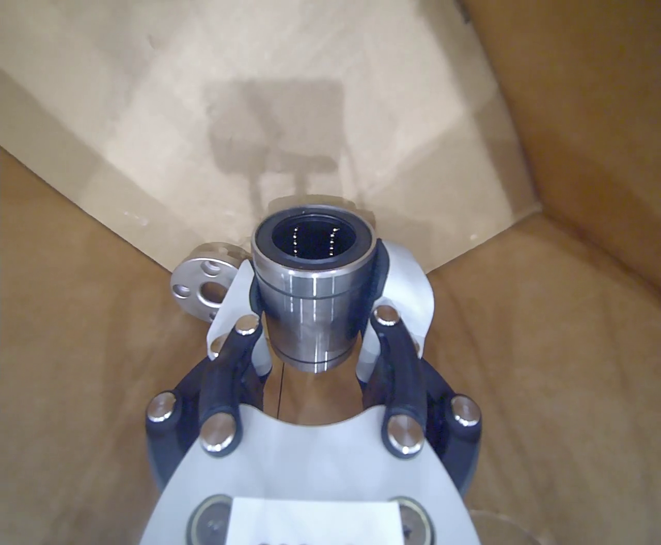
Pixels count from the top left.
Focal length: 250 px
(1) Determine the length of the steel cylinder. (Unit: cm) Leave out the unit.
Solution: 7.7
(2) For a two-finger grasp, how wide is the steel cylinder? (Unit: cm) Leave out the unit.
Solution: 5.4
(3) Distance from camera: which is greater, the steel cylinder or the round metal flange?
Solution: round metal flange
